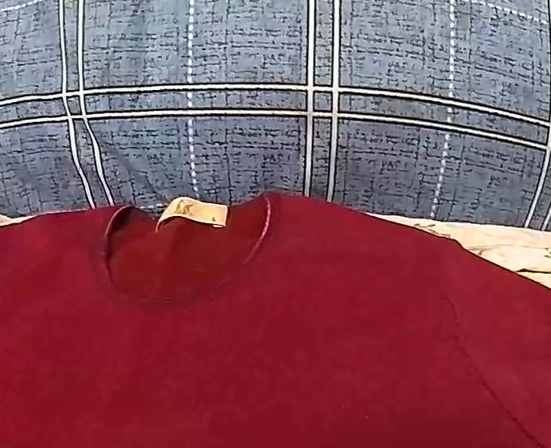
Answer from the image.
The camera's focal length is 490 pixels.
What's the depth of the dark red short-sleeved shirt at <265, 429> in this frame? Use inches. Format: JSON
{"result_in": 6.8}
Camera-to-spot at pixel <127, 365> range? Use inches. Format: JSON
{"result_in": 7.9}
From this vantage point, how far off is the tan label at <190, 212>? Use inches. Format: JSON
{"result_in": 11.6}
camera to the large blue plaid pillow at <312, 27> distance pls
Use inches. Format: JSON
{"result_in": 11.0}
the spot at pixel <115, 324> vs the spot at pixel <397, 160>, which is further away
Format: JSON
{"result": "spot at pixel <397, 160>"}
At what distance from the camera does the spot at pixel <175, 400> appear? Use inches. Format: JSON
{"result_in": 7.3}
